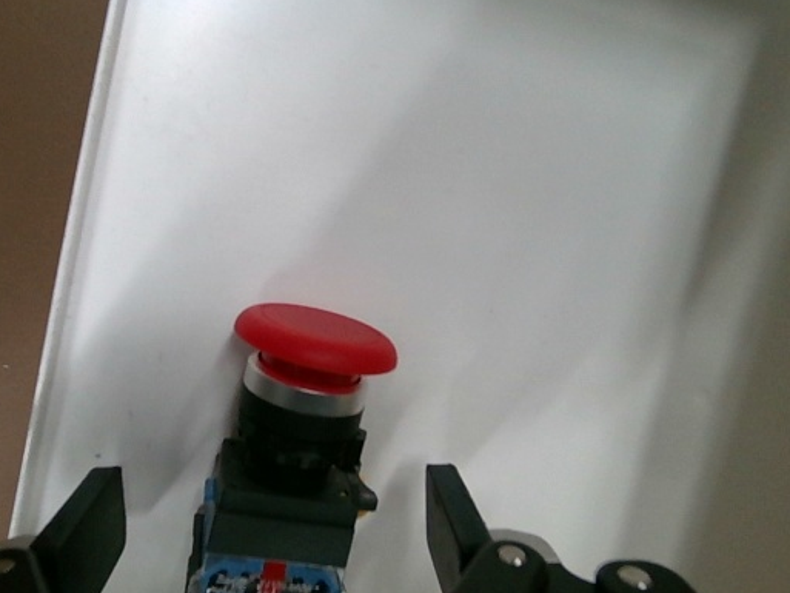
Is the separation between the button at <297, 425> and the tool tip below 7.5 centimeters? yes
